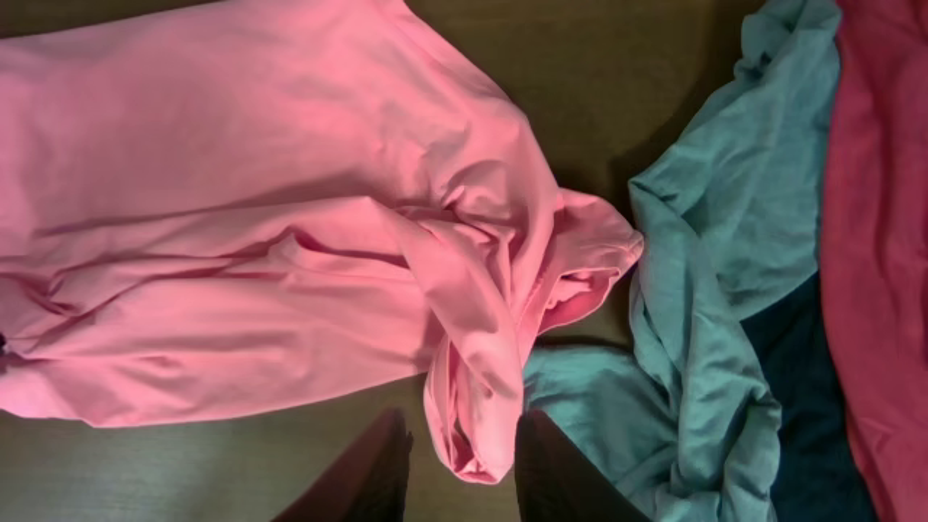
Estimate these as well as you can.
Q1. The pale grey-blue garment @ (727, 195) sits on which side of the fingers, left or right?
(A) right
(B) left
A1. A

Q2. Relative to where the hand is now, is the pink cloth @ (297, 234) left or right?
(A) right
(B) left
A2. B

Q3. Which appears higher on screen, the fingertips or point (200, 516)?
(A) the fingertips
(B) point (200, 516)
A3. A

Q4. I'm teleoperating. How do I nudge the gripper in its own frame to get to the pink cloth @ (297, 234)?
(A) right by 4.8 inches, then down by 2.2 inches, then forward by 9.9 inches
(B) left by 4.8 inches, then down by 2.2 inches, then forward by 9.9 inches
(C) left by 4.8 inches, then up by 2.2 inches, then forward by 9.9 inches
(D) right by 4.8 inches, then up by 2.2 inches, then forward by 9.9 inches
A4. B

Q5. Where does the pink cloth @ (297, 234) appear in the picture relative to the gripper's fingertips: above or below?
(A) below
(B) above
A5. B

